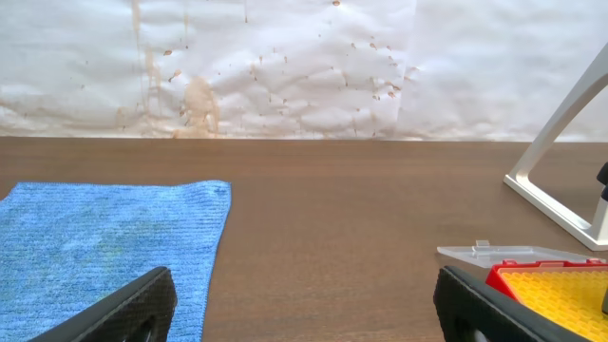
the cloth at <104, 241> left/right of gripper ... left
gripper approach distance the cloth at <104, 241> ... 18.6 centimetres
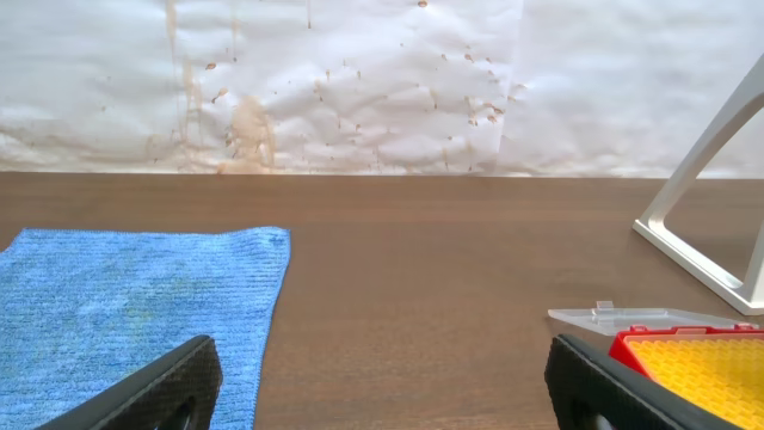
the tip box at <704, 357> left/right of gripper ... right
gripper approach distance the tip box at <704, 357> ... 12.0 centimetres
